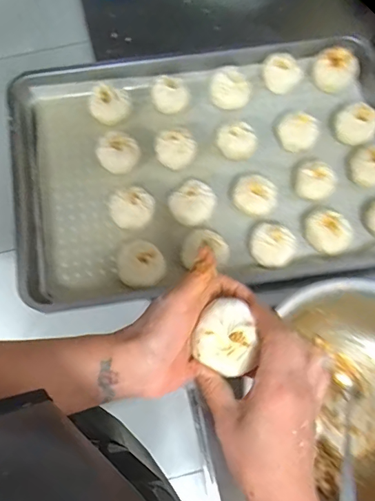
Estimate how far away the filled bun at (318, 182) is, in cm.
64.9
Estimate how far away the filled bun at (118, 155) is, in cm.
67.5
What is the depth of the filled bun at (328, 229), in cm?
62.7
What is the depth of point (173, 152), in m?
0.651
